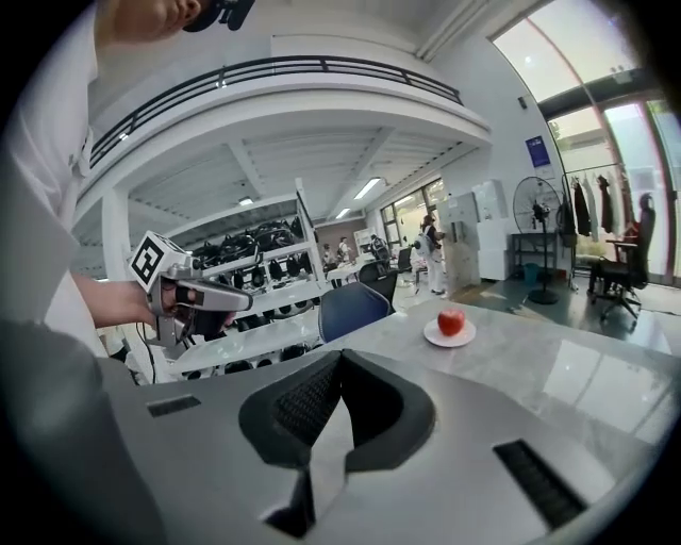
The range from the camera to the point at [395, 330] is 54 centimetres.
The camera sees the point at [252, 325] at a depth of 226 centimetres.
Judging by eye, the point at [383, 143] is 197 centimetres from the camera.
From the lens, the point at [250, 215] is about 138 centimetres away.
The z-distance from the camera to the point at [275, 361] is 150 centimetres.
From the viewpoint of this photo, the point at [305, 254] is 194 centimetres away.
